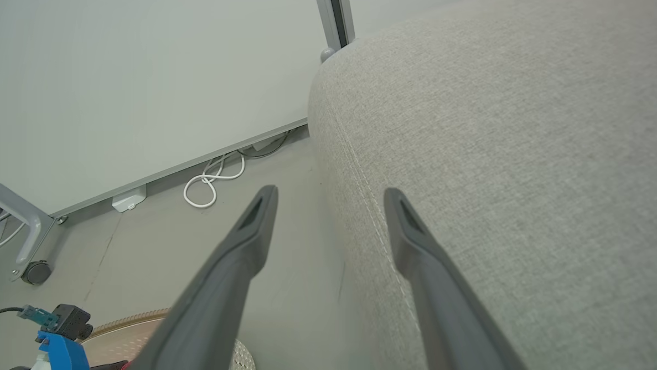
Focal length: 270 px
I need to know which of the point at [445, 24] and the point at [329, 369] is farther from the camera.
the point at [329, 369]
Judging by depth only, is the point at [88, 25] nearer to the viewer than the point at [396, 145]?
no
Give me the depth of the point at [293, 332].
47.8 cm
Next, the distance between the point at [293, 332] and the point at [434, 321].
48.3 cm
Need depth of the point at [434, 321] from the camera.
6.2 cm
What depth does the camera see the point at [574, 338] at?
10.2 cm
